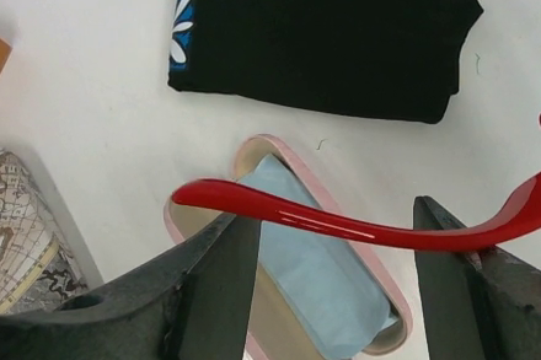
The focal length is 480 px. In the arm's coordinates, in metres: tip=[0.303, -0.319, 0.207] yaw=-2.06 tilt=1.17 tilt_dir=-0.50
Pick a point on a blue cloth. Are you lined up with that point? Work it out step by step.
Blue cloth: at (327, 286)
Spot straight below the gripper: (330, 248)
Offset right in the image ≈ -0.002 m
Offset up in the image ≈ -0.024 m
Image right, in the arm's axes = (cos(yaw), sin(yaw)) = (cos(-2.06), sin(-2.06)) = (-0.470, -0.883)
Image up, in the arm's axes = (-sin(yaw), cos(yaw)) = (0.883, -0.470)
Move = offset right × image right + offset up × image up = -0.002 × (-0.470, -0.883) + (-0.024) × (0.883, -0.470) = (-0.020, 0.013) m
Goal = tip + move = (0.303, -0.319) + (-0.020, 0.013) = (0.283, -0.306) m
Distance to move = √((-0.020)² + 0.013²) = 0.024 m
Lined up (within 0.02 m)? 0.024 ≥ 0.02, so no
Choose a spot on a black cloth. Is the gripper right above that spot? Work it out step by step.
Black cloth: at (336, 4)
Spot straight below the gripper: (330, 248)
Offset right in the image ≈ 0.004 m
Offset up in the image ≈ 0.175 m
Image right, in the arm's axes = (cos(yaw), sin(yaw)) = (cos(-2.06), sin(-2.06)) = (-0.470, -0.883)
Image up, in the arm's axes = (-sin(yaw), cos(yaw)) = (0.883, -0.470)
Move = offset right × image right + offset up × image up = 0.004 × (-0.470, -0.883) + 0.175 × (0.883, -0.470) = (0.153, -0.086) m
Goal = tip + move = (0.303, -0.319) + (0.153, -0.086) = (0.456, -0.405) m
Distance to move = √(0.153² + (-0.086)²) = 0.176 m
Lined up (within 0.02 m)? 0.176 ≥ 0.02, so no
